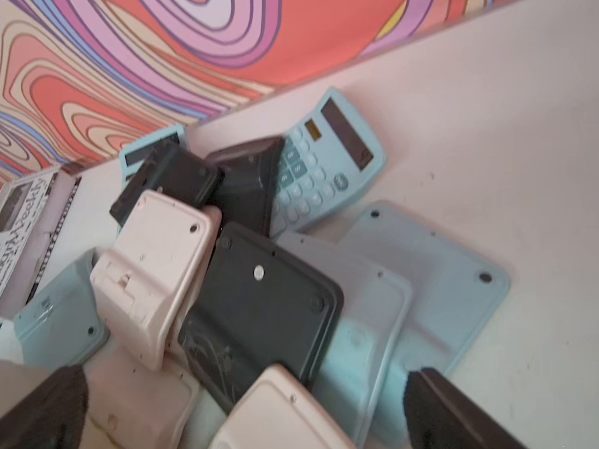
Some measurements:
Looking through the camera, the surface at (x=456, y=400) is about 8.7 centimetres away.
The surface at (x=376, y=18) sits 42.8 centimetres from the camera.
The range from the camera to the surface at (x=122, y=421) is 28.7 centimetres.
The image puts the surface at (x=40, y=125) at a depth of 51.4 centimetres.
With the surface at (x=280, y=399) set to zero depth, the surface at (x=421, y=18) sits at 21.4 centimetres.
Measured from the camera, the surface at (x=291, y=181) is 36.0 centimetres away.
